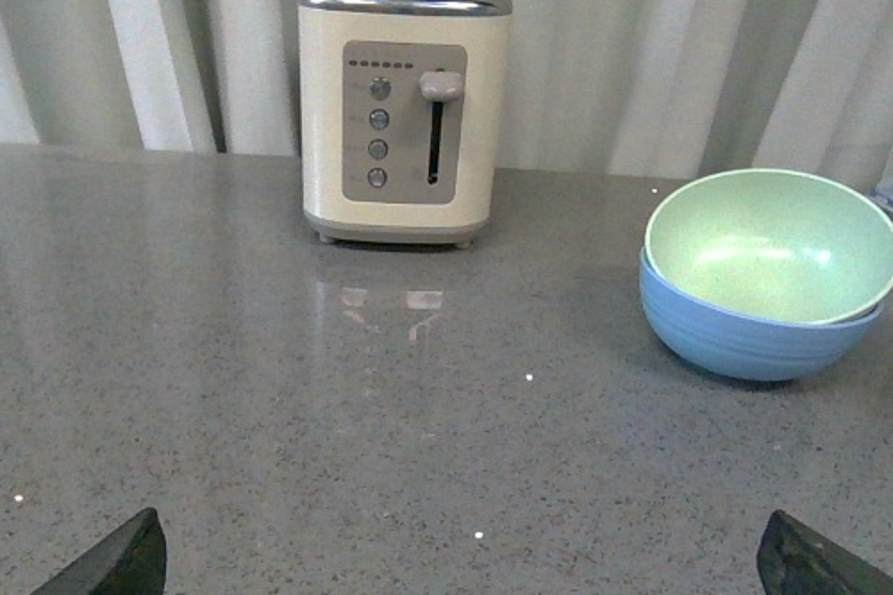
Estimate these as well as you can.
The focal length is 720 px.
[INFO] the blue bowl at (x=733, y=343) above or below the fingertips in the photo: Above.
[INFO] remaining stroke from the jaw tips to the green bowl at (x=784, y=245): 36 cm.
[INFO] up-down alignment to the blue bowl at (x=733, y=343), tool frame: Down by 10 cm.
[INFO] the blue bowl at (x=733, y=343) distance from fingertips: 34 cm.
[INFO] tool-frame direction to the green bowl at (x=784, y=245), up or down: Down.
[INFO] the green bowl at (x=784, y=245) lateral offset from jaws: Right by 25 cm.
